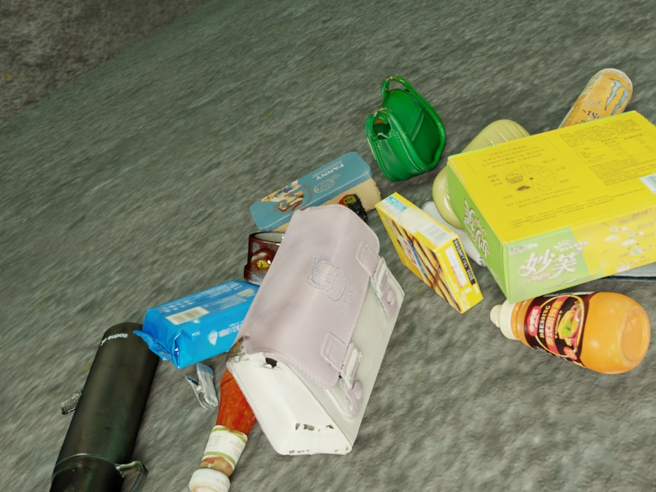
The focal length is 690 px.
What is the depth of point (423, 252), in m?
0.72
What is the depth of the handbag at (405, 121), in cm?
95.0
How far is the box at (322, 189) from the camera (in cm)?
93.6
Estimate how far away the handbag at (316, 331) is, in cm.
64.9
